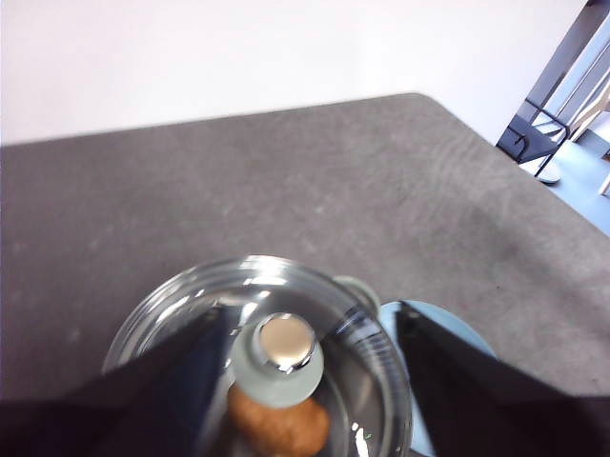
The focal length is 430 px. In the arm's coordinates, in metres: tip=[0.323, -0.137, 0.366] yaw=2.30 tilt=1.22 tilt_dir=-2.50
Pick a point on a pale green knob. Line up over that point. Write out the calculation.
Pale green knob: pixel (277, 357)
Where the gripper would land: below the picture
Error right in the picture ≈ 0.011 m
Error up in the picture ≈ 0.087 m
Picture right, in the arm's axes = (cos(yaw), sin(yaw)) = (cos(2.30), sin(2.30)) = (-0.666, 0.746)
Picture up, in the arm's axes = (-sin(yaw), cos(yaw)) = (-0.746, -0.666)
Move = error right * picture right + error up * picture up = 0.011 * (-0.666, 0.746) + 0.087 * (-0.746, -0.666) = (-0.072, -0.050) m
New position = tip + move = (0.323, -0.137) + (-0.072, -0.050) = (0.251, -0.187) m
Length of the move = sqrt((-0.072)^2 + (-0.050)^2) = 0.088 m
Lined up already (within 0.02 m)? 0.088 >= 0.02, so no
